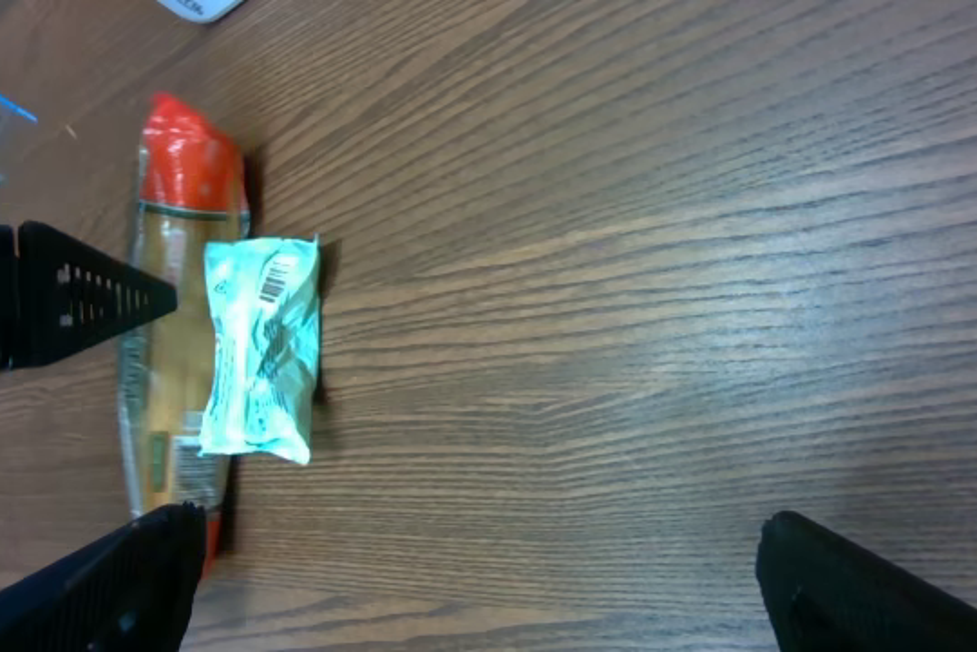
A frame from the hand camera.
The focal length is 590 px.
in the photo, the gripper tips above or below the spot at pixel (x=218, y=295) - Below
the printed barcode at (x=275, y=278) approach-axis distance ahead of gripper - 22.3 centimeters
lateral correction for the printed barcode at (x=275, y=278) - Left
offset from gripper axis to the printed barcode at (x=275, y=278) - Left 11.2 centimeters, down 3.7 centimeters
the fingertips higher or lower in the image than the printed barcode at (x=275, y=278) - Lower
